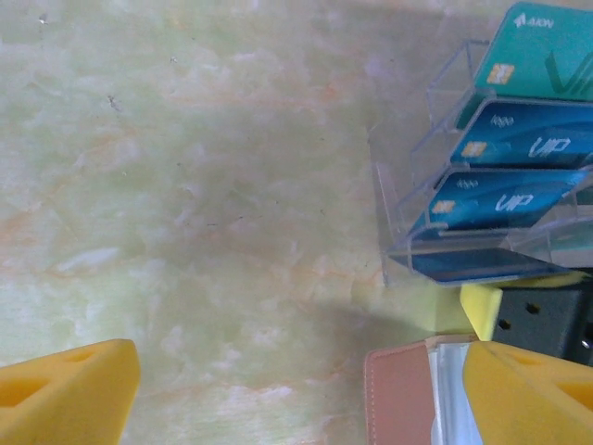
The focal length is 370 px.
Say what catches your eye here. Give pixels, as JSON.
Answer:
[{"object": "card holder", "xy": [398, 394]}]

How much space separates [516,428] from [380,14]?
0.274 meters

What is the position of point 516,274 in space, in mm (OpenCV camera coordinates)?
(114, 27, 187)

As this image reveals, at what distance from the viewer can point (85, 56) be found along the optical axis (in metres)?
0.210

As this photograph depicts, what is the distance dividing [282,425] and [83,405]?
154 millimetres

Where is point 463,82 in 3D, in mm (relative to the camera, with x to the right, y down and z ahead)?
(126, -106, 273)

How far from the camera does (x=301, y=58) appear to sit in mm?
243

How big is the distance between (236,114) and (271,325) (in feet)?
0.424

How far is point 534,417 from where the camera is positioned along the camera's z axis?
2.66 inches

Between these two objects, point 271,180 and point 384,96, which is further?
point 384,96

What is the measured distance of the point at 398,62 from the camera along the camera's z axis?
0.262 meters

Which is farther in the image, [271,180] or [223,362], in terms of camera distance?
[271,180]

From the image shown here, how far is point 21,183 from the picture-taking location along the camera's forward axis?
0.191m

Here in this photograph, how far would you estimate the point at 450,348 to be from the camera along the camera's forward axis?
9.15 inches

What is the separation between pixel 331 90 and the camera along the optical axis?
245mm

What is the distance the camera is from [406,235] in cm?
23.9

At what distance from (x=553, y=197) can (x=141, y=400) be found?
0.249 meters

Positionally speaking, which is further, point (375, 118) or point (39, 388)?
point (375, 118)
